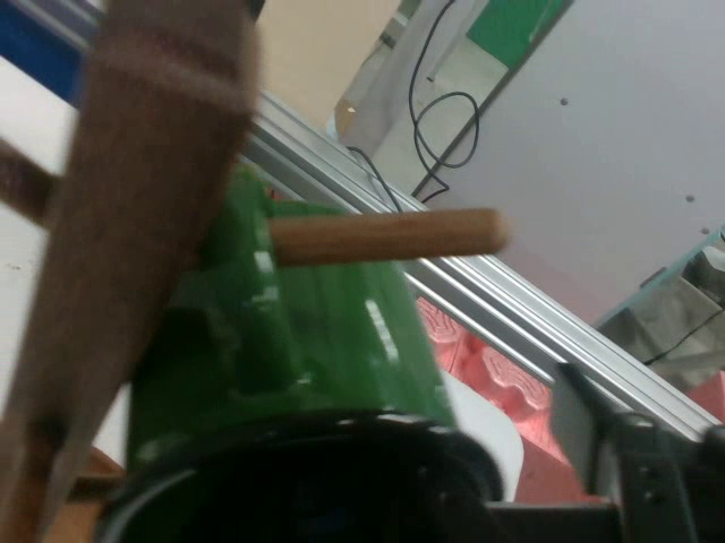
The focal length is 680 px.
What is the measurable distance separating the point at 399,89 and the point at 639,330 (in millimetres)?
1162

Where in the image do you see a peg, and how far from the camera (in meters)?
(385, 236), 0.126 meters

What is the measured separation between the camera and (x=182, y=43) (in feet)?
0.308

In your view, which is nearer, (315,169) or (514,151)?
(315,169)

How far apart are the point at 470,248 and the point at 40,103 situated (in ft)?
1.536

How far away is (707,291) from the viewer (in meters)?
1.794

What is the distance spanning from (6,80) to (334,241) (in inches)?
18.51

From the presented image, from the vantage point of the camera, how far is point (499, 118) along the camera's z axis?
799 millimetres

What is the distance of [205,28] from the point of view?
0.098 meters

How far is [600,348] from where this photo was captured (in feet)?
2.434

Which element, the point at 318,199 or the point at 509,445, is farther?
the point at 318,199

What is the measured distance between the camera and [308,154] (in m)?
0.682

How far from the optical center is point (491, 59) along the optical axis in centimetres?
210.3

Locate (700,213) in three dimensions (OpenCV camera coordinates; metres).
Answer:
(0.387, -0.066, 0.793)

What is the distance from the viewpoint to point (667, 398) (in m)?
0.751

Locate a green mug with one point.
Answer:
(300, 338)

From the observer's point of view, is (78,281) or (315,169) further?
(315,169)

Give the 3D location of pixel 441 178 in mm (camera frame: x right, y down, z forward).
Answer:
(97, -116, 852)

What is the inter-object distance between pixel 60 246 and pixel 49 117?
0.434m
